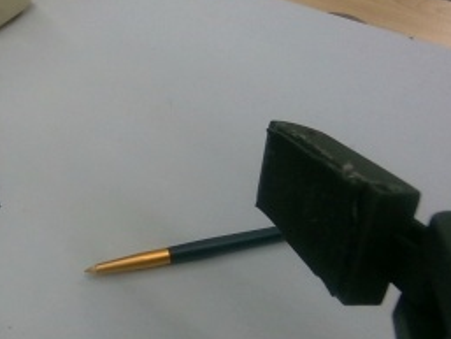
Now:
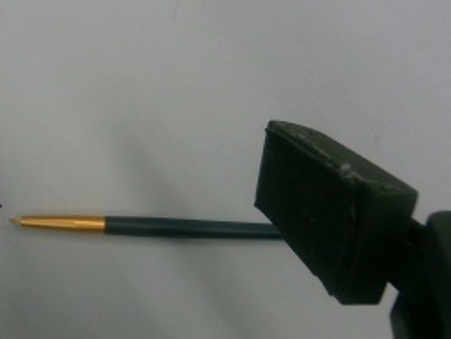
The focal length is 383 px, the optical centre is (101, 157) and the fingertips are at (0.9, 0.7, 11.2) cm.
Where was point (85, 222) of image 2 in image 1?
[151, 256]
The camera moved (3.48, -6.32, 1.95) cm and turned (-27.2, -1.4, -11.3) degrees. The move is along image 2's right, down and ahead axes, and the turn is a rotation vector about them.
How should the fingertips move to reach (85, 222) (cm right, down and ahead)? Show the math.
Match in image 1: (151, 256)
Lens distortion: small
Corrected for the turn = (151, 256) rotated by (27.2, 1.4, 11.3) degrees = (158, 81)
Disparity in y = 81 - 222 = -141 px
Pixels from centre = 81 - 157 = -76 px
Depth = (focal length · move down - pixels from centre · move ahead) / disparity = (383 · (-6.32) - (-76) · 1.95) / (-141) = (-2420.56 - (-148.2)) / (-141) = -2272.36 / (-141) = 16.1 cm
Right of the camera = (x - centre x) · depth / focal length = (85 - 101) · 16.1 / 383 = -0.7 cm
Down from the camera = (y - centre y) · depth / focal length = (222 - 157) · 16.1 / 383 = 2.7 cm
From the fingertips = (right, down, depth) - fingertips = (-0.7, 2.7, 16.1) - (0.9, 0.7, 11.2) = (-1.6, 2.0, 4.9) cm
Would the fingertips close on that exact spot? no
